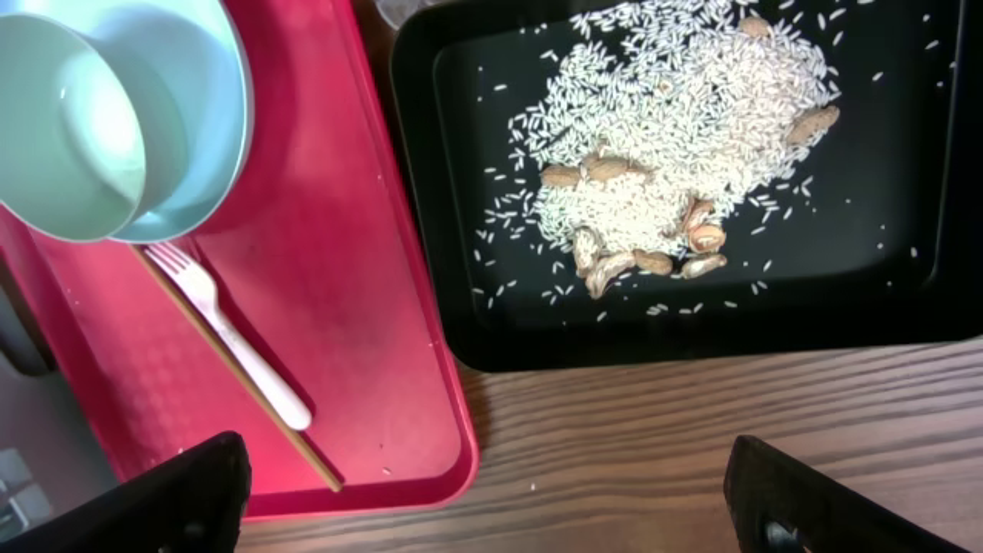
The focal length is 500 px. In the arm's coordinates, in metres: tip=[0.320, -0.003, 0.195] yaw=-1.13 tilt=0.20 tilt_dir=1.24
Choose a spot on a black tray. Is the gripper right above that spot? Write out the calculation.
Black tray: pixel (854, 294)
Where the gripper would land: (540, 238)
Error right in the picture ≈ 0.169 m
Error up in the picture ≈ -0.023 m
Picture right, in the arm's axes = (cos(yaw), sin(yaw)) = (cos(-1.13), sin(-1.13)) = (0.427, -0.904)
Picture up, in the arm's axes = (-sin(yaw), cos(yaw)) = (0.904, 0.427)
Move = error right * picture right + error up * picture up = 0.169 * (0.427, -0.904) + (-0.023) * (0.904, 0.427) = (0.051, -0.163) m
Goal = tip + move = (0.320, -0.003) + (0.051, -0.163) = (0.371, -0.166) m
Length of the move = sqrt(0.051^2 + (-0.163)^2) = 0.171 m
Lined up (within 0.02 m)? 0.171 >= 0.02, so no
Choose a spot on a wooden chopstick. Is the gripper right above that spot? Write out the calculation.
Wooden chopstick: pixel (192, 315)
Where the gripper would land: (540, 238)
Error right in the picture ≈ -0.235 m
Error up in the picture ≈ -0.064 m
Picture right, in the arm's axes = (cos(yaw), sin(yaw)) = (cos(-1.13), sin(-1.13)) = (0.427, -0.904)
Picture up, in the arm's axes = (-sin(yaw), cos(yaw)) = (0.904, 0.427)
Move = error right * picture right + error up * picture up = -0.235 * (0.427, -0.904) + (-0.064) * (0.904, 0.427) = (-0.158, 0.185) m
Goal = tip + move = (0.320, -0.003) + (-0.158, 0.185) = (0.162, 0.182) m
Length of the move = sqrt((-0.158)^2 + 0.185^2) = 0.243 m
Lined up (within 0.02 m)? 0.243 >= 0.02, so no
